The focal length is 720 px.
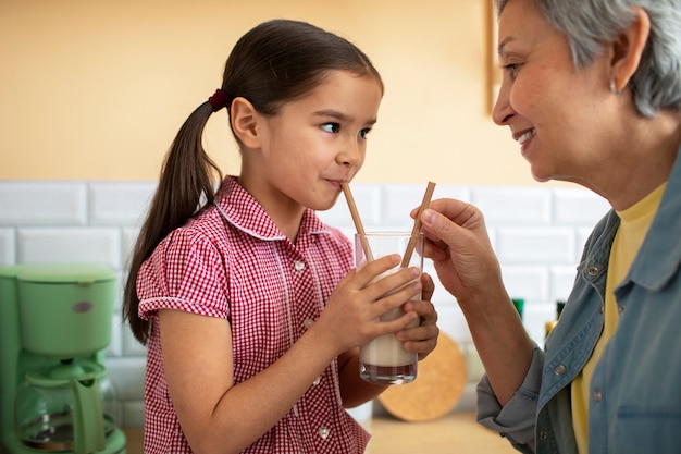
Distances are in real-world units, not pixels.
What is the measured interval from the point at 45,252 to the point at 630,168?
1351 mm

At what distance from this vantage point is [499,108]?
1.04 m

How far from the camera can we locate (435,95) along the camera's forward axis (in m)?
1.90

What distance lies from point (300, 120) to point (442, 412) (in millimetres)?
974

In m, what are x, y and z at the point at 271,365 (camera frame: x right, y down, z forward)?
(-0.10, 0.21, 1.08)

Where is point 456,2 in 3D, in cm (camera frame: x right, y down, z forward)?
(30, -59, 189)

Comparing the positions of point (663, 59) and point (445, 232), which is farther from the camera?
point (445, 232)

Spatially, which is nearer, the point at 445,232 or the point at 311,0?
the point at 445,232

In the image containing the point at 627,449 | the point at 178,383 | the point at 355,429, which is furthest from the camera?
the point at 355,429

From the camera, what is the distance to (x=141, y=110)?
1753 millimetres

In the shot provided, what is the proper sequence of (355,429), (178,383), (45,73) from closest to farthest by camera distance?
1. (178,383)
2. (355,429)
3. (45,73)

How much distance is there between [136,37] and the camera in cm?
173

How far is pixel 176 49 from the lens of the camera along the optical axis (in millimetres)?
1749

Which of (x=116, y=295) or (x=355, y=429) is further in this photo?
(x=116, y=295)

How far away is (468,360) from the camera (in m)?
1.92

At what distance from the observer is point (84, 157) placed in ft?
5.70

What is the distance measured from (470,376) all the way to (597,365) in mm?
1016

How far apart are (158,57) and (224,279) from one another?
0.85 metres

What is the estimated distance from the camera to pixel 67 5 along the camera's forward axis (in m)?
1.70

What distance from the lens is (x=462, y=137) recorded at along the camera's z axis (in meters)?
1.93

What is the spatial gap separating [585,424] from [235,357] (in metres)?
0.53

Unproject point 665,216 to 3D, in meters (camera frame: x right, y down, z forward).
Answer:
(0.39, -0.01, 0.87)

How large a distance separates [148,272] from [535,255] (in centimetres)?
119
